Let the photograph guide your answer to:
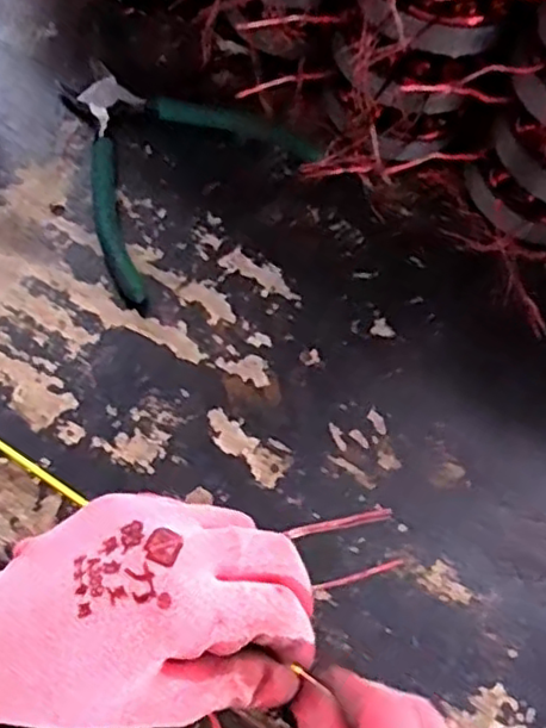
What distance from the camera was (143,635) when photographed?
24.0 cm

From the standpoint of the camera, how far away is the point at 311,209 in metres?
0.421

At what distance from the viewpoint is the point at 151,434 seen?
358 mm

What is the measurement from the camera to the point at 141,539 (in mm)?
259

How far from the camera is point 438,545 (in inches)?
13.82

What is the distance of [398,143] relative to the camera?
0.411 meters

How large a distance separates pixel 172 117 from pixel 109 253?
9.5 cm

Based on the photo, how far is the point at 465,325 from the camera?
396 mm

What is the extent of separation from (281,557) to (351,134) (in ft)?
0.801

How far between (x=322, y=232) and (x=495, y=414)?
5.19 inches

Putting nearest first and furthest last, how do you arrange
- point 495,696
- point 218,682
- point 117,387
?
point 218,682, point 495,696, point 117,387

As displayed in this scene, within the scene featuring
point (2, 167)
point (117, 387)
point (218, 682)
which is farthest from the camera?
point (2, 167)

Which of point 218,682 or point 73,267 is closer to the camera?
point 218,682

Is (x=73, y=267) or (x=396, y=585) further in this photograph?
(x=73, y=267)

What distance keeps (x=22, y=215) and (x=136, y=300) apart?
8.2cm

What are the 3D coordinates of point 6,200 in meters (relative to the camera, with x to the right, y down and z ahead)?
(-0.145, -0.088, 0.402)

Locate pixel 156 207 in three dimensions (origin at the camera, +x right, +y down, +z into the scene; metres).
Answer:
(-0.064, -0.085, 0.410)

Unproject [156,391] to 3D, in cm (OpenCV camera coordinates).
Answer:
(-5.8, 1.4, 36.7)

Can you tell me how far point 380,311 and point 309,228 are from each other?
0.062 meters

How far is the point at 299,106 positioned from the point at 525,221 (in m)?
0.137

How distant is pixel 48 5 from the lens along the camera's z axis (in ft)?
1.516

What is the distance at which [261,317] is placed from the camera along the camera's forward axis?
391 millimetres

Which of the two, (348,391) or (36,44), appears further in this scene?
(36,44)
